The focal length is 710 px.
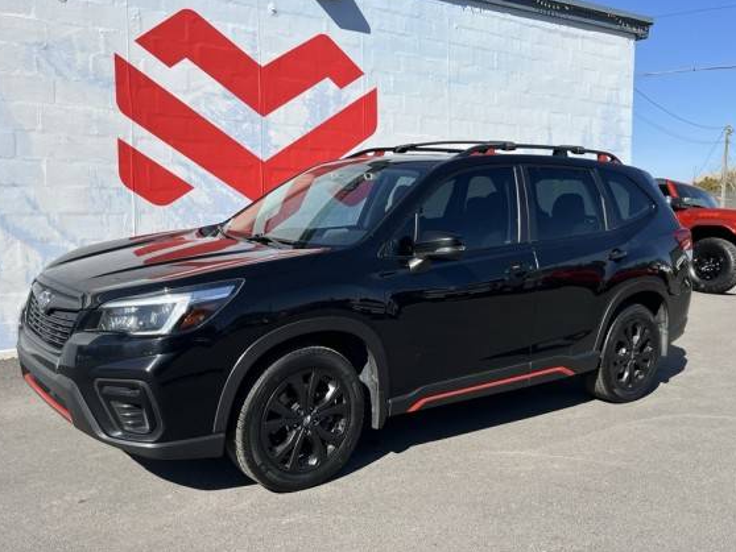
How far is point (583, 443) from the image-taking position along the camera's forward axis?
4396 mm

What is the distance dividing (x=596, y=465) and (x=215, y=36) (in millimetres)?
5606

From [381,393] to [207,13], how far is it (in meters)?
5.06

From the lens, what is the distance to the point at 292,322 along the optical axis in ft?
11.3

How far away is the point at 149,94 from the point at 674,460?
5.61 meters

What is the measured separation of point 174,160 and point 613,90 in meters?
7.41

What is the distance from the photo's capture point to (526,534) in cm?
321

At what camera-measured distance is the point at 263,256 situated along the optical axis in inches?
144

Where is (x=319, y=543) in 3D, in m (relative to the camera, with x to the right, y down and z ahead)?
(-0.21, 1.18, 3.11)

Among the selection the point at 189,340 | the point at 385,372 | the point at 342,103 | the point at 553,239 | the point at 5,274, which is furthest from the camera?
the point at 342,103

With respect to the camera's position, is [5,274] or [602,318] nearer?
[602,318]

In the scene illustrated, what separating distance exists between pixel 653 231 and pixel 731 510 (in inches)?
93.4

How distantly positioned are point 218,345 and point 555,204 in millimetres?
2547

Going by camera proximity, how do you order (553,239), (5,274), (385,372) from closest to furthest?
(385,372) < (553,239) < (5,274)

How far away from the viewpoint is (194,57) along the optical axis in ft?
23.5

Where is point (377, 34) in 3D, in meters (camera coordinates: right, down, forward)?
(0.12, -2.89, 8.54)

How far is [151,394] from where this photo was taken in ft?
10.2

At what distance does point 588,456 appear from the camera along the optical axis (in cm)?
418

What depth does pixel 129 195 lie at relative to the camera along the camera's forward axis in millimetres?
6919

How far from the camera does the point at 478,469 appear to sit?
394 cm

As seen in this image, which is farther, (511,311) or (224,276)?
(511,311)

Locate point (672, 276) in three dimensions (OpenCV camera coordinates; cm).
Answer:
(229, 0, 538)

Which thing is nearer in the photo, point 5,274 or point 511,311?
point 511,311
